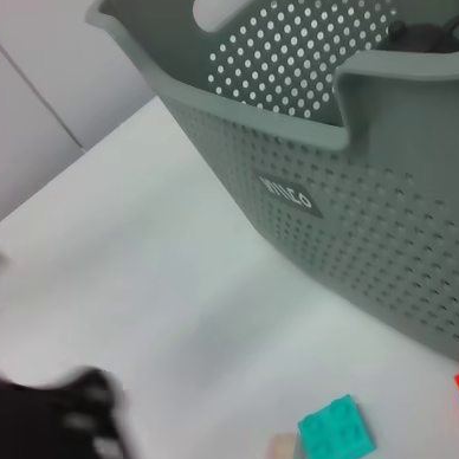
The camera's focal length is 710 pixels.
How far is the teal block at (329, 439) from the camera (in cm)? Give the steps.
True size ≈ 3.2 cm
Edge pixels: (306, 452), (362, 421)
Size in pixels = √((362 − 306)² + (452 − 421)²) = 64 px
Depth = focal length × true size / size in pixels = 710 × 3.2 / 64 = 35.5 cm
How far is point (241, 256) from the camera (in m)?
0.520
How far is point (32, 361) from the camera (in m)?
0.559
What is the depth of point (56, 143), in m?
0.853
